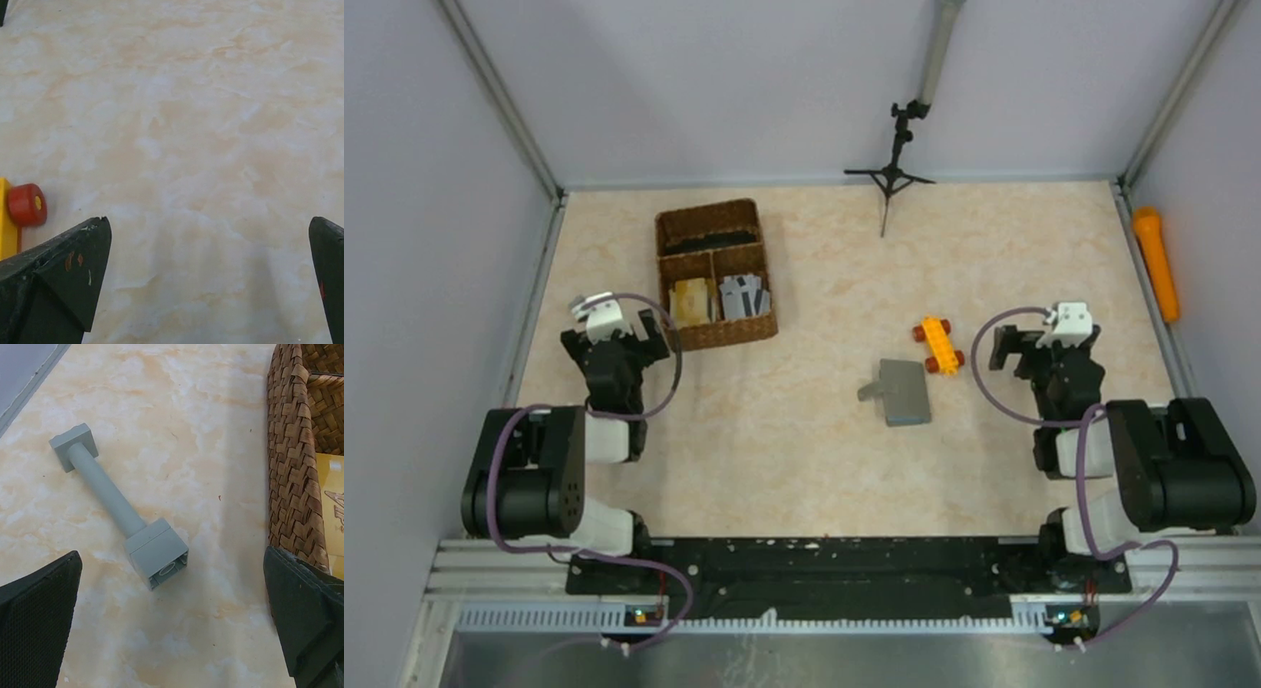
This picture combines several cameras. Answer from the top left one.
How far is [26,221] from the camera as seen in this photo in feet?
0.74

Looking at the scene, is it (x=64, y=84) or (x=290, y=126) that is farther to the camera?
(x=64, y=84)

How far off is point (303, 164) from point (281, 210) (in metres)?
0.04

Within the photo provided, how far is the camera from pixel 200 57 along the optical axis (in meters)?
0.32

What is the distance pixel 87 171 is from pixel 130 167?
0.03 metres

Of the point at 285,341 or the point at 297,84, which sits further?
the point at 297,84

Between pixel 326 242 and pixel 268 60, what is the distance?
0.23 metres

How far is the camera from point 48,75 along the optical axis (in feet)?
1.06

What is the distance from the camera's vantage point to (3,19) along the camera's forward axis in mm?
371

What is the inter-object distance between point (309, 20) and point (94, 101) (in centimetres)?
23.2

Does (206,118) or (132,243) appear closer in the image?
(132,243)

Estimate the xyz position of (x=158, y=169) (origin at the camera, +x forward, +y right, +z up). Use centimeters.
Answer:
(25.4, -0.9, 0.2)

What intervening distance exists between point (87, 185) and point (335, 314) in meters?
0.19

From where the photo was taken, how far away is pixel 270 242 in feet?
0.70

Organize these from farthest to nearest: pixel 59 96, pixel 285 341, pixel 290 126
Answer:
pixel 59 96
pixel 290 126
pixel 285 341

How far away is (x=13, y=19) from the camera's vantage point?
378 mm

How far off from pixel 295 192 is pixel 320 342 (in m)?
0.10

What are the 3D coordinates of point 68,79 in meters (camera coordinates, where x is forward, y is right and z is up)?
(0.317, -0.090, 0.082)

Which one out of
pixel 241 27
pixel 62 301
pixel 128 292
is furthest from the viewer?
pixel 241 27

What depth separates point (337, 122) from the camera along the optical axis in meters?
0.26

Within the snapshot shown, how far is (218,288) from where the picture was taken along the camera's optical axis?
0.20 metres

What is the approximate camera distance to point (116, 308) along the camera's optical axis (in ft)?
0.66

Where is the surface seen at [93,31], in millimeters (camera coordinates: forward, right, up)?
(355, -78, 140)
